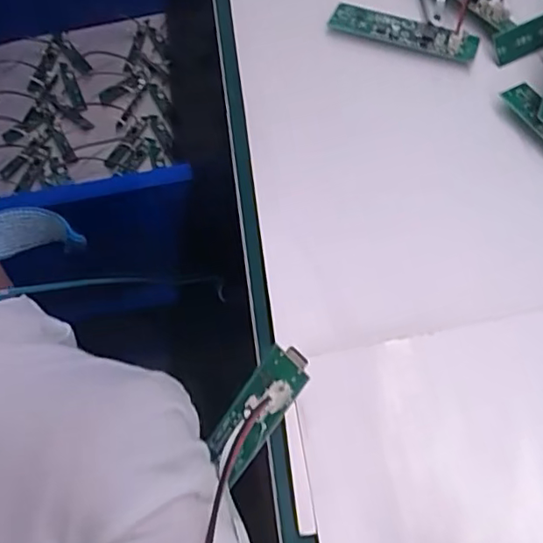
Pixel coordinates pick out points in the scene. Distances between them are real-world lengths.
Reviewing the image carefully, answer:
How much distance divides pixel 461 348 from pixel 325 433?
64mm

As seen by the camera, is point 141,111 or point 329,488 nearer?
point 329,488

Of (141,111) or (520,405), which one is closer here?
(520,405)

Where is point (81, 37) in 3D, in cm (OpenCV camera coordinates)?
(-26.9, -33.6, 78.0)

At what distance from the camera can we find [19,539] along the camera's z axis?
0.139 meters

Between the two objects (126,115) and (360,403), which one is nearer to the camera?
(360,403)

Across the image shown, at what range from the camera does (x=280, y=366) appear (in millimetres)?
190

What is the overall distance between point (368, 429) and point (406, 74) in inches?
7.44

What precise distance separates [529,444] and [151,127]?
0.633 metres

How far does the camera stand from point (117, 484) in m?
0.136

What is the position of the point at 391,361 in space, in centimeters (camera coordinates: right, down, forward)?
(4.8, 3.6, 21.8)

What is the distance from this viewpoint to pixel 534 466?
0.210 meters

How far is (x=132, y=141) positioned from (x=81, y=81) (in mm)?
142

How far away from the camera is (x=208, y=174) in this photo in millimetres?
481

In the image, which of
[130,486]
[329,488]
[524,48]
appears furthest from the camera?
[524,48]

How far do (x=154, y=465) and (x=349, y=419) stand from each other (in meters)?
0.092

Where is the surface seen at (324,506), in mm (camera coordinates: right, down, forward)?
(20, 86, 209)

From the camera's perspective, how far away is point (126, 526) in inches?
5.29

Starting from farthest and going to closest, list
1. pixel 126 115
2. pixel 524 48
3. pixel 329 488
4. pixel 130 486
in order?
1. pixel 126 115
2. pixel 524 48
3. pixel 329 488
4. pixel 130 486

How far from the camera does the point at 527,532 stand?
20.3cm

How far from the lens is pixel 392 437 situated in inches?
8.38

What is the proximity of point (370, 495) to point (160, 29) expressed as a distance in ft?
2.406

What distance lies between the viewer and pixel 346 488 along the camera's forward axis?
0.691ft
